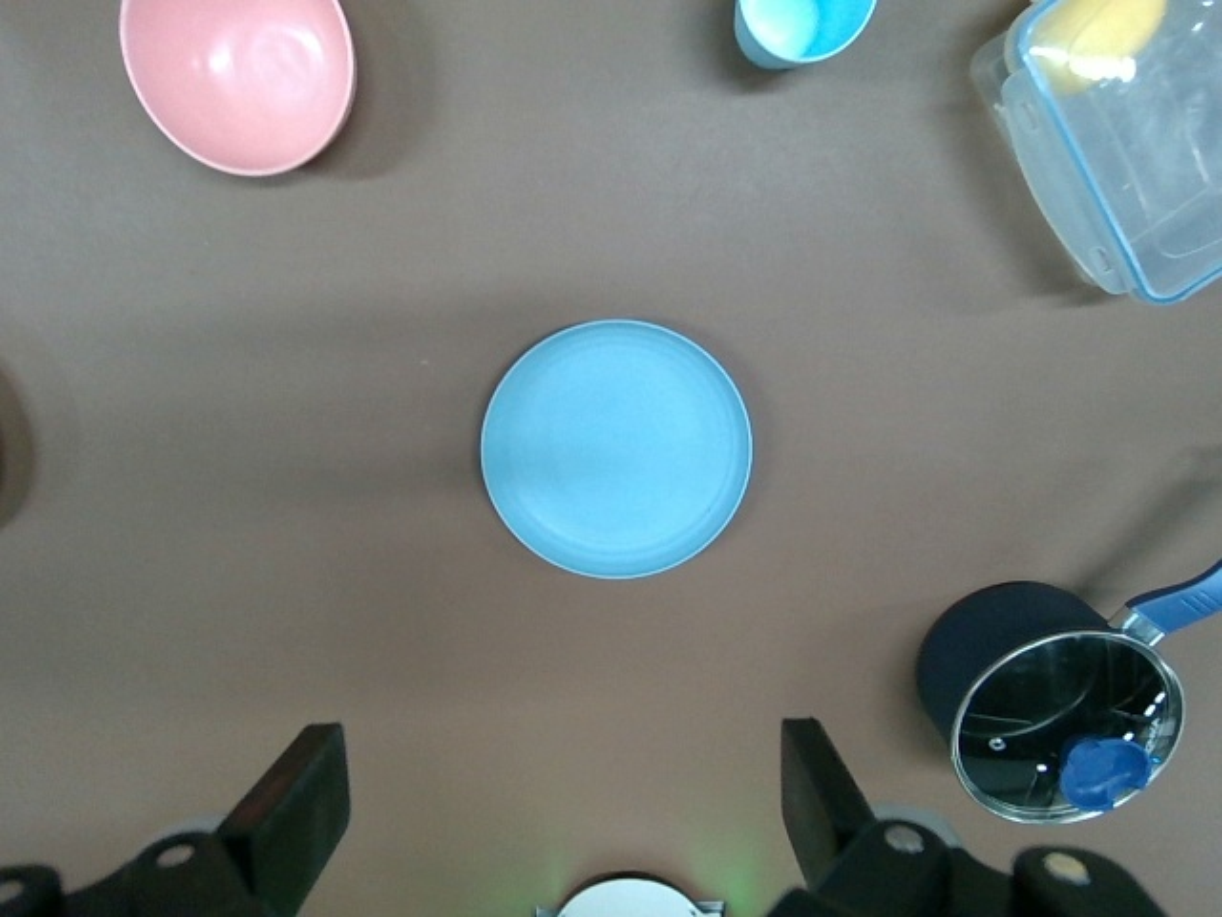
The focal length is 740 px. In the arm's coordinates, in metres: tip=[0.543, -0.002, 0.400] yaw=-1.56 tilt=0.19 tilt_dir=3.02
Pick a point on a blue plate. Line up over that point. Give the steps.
Blue plate: at (617, 428)
Going straight down, the gripper lands at: (608, 377)
Gap right in the picture ≈ 0.007 m
Gap up in the picture ≈ -0.039 m
Picture right, in the arm's axes = (cos(yaw), sin(yaw)) = (cos(-1.56), sin(-1.56)) = (0.011, -1.000)
Picture up, in the arm's axes = (-sin(yaw), cos(yaw)) = (1.000, 0.011)
Move = gap right × picture right + gap up × picture up = 0.007 × (0.011, -1.000) + (-0.039) × (1.000, 0.011) = (-0.039, -0.007) m
Target = tip + move = (0.543, -0.002) + (-0.039, -0.007) = (0.504, -0.009) m
Distance to move = √((-0.039)² + (-0.007)²) = 0.040 m
Lined up already (within 0.02 m)? 0.040 ≥ 0.02, so no
